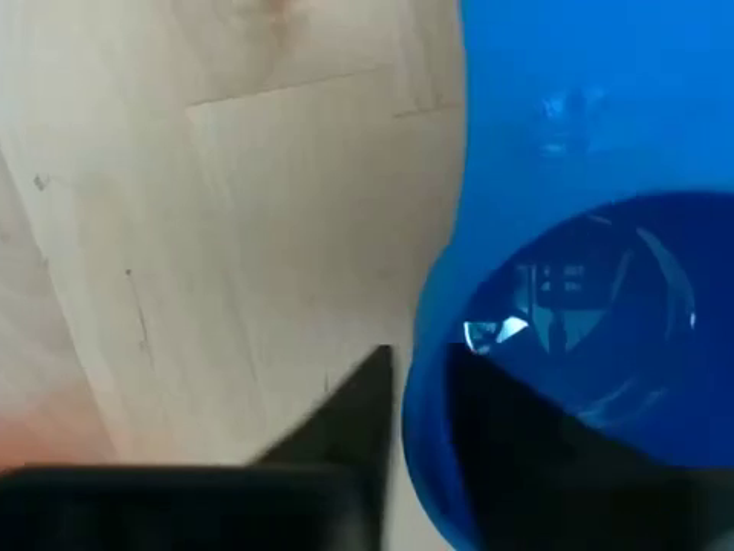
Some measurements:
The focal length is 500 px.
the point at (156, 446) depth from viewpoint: 0.142 metres
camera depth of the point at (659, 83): 0.101 metres
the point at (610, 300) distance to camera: 0.113 metres
